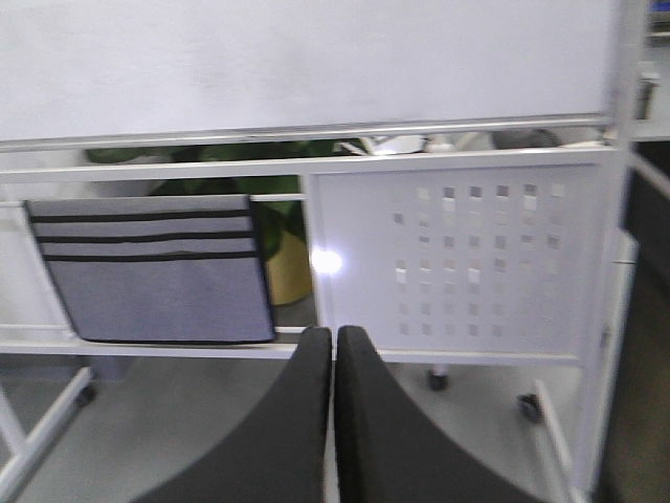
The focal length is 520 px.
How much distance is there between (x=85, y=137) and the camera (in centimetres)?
83.7

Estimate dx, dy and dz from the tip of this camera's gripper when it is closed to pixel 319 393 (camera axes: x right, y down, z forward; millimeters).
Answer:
(-2, -4, -34)

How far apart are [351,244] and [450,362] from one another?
0.942ft

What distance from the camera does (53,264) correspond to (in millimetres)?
955

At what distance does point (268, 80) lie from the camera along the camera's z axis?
757 mm

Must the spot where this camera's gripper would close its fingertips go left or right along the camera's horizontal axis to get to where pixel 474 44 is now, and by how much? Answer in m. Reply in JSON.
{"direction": "right", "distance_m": 0.192}

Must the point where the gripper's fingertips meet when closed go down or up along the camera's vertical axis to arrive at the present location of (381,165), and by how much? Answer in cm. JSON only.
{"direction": "up", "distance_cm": 13.8}

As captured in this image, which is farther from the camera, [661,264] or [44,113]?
[44,113]

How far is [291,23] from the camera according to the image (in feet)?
2.361

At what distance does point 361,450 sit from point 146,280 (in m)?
0.933

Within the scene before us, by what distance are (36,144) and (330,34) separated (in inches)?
20.25

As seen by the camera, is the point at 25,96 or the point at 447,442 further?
the point at 25,96

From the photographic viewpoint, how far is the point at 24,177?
34.67 inches

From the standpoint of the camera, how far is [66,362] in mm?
1577

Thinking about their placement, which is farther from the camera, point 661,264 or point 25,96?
point 25,96

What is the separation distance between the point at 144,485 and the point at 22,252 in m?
0.621

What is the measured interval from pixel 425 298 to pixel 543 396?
596 mm

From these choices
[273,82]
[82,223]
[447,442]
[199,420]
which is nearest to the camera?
[447,442]

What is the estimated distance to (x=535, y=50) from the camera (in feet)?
2.286

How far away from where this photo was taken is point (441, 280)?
870 millimetres

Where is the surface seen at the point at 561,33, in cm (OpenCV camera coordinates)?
(30.1, -26.8, 68.4)

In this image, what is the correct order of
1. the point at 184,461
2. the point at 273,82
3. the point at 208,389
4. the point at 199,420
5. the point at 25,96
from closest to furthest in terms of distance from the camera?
the point at 273,82 < the point at 25,96 < the point at 184,461 < the point at 199,420 < the point at 208,389

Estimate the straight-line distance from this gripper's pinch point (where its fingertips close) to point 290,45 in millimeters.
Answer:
683

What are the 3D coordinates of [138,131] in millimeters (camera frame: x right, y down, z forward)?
(-305, -165, 817)

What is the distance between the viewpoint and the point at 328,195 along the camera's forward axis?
826 millimetres

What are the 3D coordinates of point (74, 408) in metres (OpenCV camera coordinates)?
(-0.717, 0.478, 1.454)

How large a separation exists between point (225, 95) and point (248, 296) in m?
0.350
